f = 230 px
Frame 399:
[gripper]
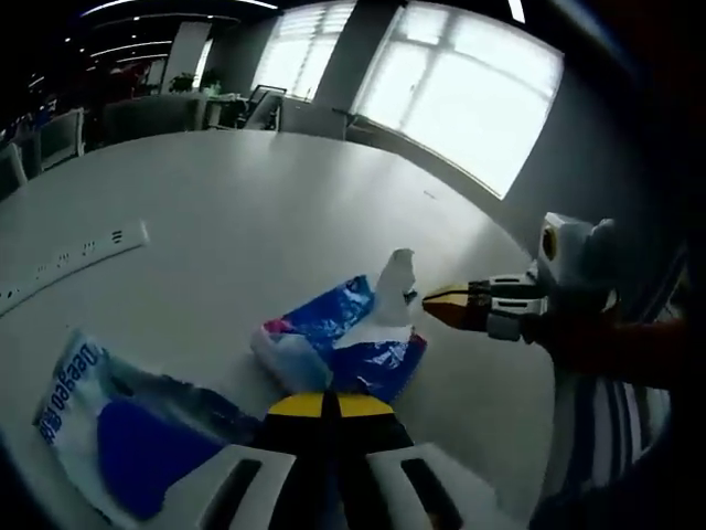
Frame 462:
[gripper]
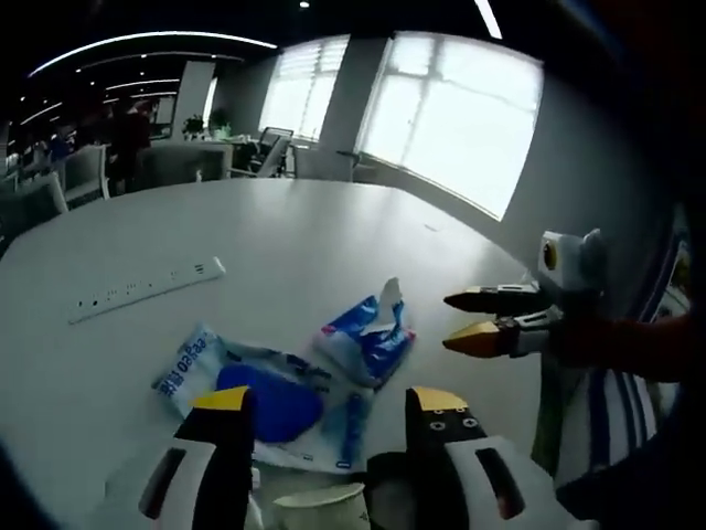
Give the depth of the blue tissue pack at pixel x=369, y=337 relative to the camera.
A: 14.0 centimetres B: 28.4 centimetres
B
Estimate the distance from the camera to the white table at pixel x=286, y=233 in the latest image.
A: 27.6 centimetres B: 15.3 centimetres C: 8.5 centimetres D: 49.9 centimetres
D
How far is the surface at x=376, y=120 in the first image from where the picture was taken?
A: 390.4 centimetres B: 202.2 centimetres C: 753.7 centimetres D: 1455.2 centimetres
B
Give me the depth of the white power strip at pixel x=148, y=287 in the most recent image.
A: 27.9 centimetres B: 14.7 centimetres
A
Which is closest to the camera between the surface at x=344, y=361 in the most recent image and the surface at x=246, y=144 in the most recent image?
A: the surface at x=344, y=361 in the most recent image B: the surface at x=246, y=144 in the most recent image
A
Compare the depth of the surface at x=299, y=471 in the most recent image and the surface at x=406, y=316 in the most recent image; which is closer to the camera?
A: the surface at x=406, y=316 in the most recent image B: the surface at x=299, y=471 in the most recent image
B
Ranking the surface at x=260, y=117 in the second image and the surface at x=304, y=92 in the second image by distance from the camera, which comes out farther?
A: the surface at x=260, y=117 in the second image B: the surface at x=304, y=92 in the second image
A
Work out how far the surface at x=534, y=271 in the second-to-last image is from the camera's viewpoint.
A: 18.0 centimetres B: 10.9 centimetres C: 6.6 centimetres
A
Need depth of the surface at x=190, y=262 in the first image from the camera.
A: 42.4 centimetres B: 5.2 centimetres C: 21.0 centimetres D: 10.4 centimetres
C
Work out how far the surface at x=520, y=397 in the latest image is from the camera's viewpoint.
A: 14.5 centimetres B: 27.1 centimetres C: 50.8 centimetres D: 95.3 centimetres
B
